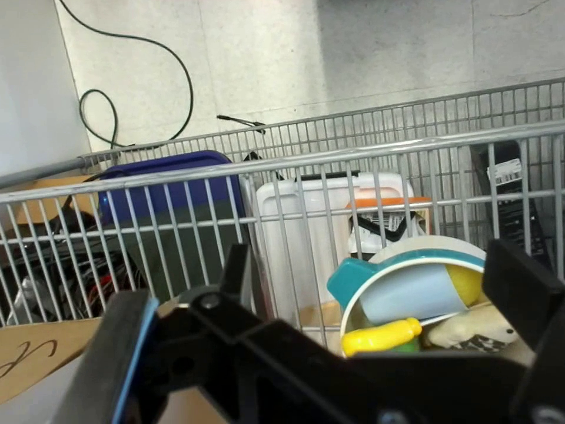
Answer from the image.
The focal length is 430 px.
- range to the yellow knife @ x=382, y=337: 11.6 in
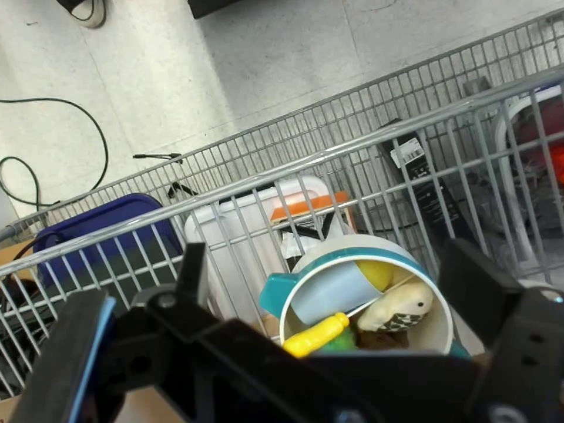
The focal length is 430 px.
- range to the pot @ x=281, y=293: 13.2 in
